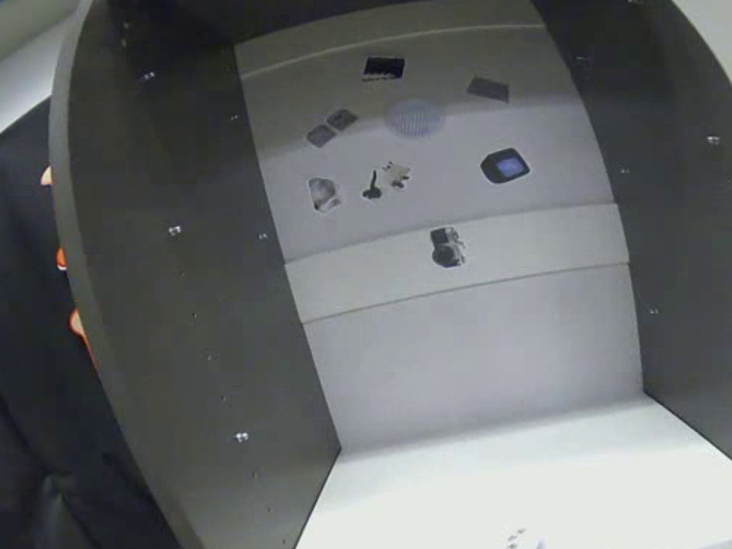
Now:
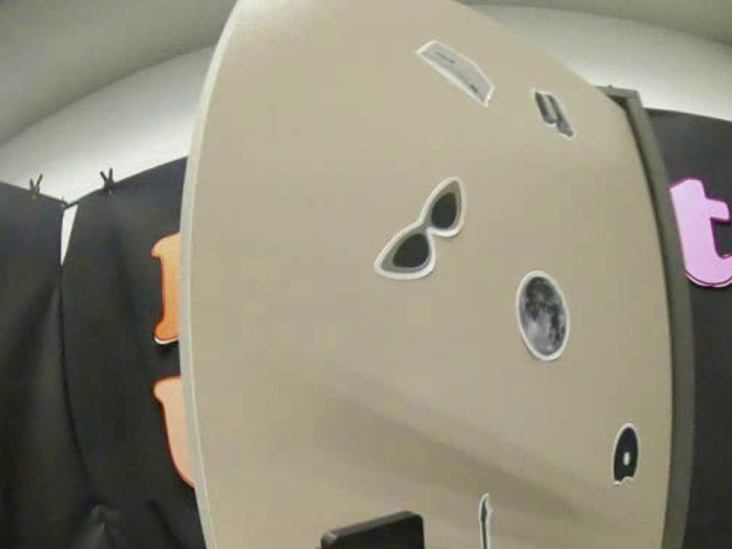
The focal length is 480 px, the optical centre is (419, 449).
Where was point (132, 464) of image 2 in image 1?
[74, 417]
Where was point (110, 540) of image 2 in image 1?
[71, 512]
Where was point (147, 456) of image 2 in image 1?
[86, 401]
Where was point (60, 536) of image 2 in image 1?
[18, 522]
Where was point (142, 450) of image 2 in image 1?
[80, 397]
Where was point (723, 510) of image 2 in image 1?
out of view
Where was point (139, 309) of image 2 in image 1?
[36, 245]
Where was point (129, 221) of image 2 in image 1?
[14, 163]
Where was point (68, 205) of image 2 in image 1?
out of view
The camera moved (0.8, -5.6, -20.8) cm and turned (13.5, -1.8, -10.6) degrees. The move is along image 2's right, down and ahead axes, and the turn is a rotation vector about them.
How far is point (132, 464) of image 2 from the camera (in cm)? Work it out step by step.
In image 1: (74, 417)
Lens distortion: too large to triangulate
Depth ≈ 111.5 cm
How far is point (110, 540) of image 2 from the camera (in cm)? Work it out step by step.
In image 1: (71, 512)
Lens distortion: too large to triangulate
Depth ≈ 113.7 cm
